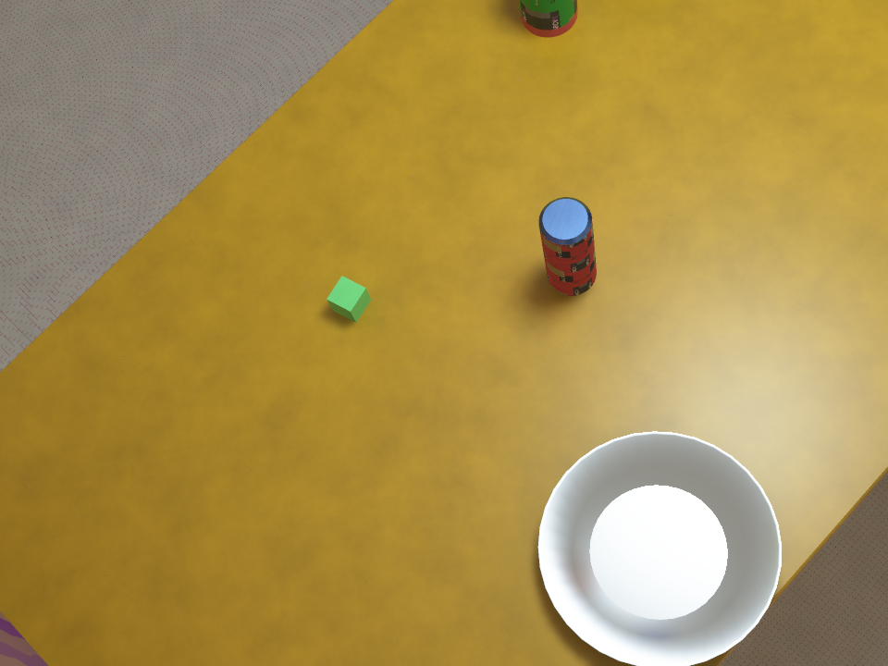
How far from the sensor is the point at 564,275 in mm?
1416

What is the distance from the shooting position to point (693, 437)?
1.392 m

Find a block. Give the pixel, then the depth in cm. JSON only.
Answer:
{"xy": [349, 299], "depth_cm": 146.8}

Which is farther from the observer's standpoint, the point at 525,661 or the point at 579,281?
the point at 579,281

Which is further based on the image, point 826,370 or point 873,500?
point 873,500

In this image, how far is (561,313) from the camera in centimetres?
146.2

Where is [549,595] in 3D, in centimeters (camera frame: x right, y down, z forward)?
(10.3, 25.4, 132.6)

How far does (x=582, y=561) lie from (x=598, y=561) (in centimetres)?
1.6

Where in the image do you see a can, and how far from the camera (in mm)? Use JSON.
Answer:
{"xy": [568, 245], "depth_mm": 1349}

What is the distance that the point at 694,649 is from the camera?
1.294 m

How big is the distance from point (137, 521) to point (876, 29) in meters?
0.977

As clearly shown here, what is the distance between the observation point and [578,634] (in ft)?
4.294

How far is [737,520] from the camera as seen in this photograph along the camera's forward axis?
1.344m

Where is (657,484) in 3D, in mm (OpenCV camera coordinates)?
(214, 152, 1374)

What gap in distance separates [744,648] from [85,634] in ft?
3.816

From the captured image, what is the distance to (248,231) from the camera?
61.11 inches

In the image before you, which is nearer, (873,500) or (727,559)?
(727,559)

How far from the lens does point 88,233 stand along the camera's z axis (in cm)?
263.3

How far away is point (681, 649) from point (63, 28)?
2.055 meters
